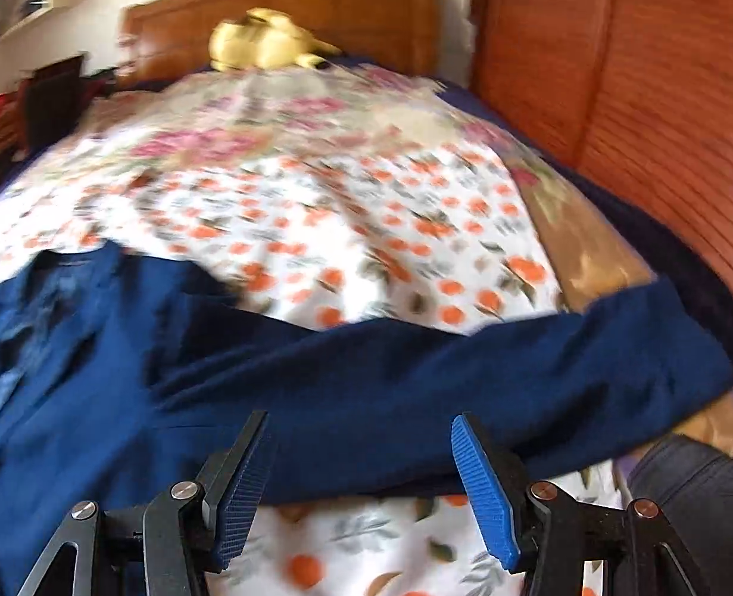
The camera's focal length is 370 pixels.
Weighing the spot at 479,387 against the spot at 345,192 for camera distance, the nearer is the spot at 479,387.
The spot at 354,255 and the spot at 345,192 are 14.5 cm apart.
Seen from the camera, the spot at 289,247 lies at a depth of 35.6 cm.
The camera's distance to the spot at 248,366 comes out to 22.0 cm.
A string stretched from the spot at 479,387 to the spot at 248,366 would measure 14.9 cm.
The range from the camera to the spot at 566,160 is 69.8 cm.
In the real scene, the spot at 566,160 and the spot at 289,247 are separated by 67.7 cm, point to point.
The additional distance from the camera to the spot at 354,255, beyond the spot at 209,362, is 10.7 cm.
